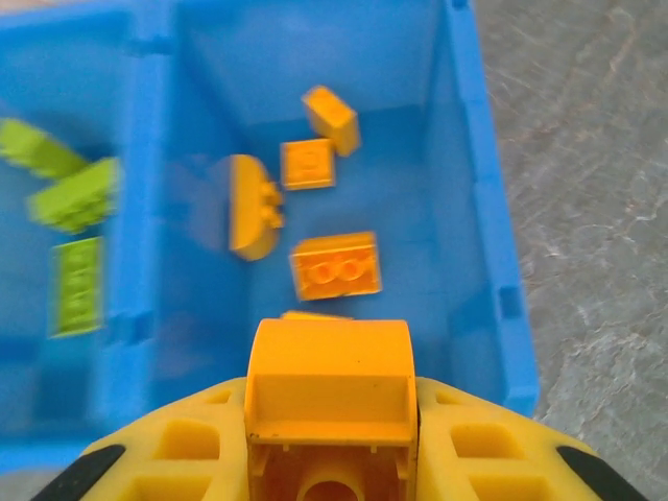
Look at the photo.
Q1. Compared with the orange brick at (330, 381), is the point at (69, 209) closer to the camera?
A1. Nope

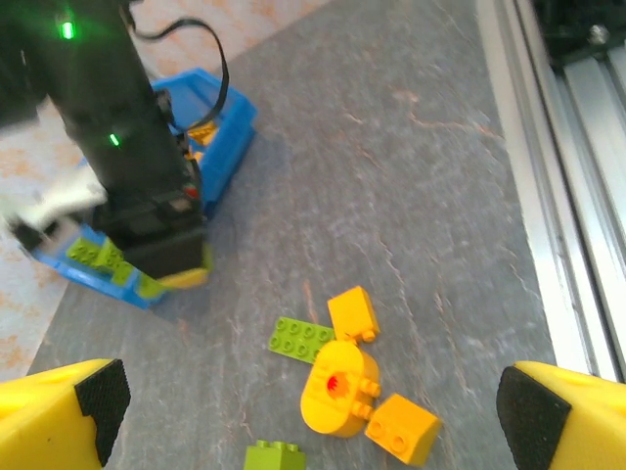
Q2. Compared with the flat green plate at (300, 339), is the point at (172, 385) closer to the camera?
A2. Nope

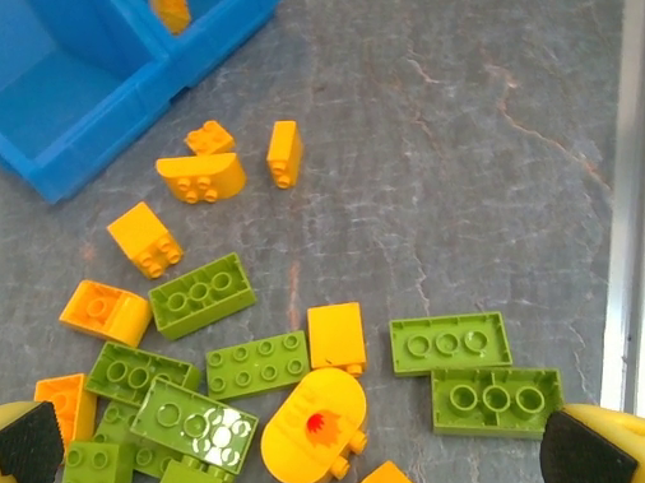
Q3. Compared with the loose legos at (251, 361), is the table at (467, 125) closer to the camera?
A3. Nope

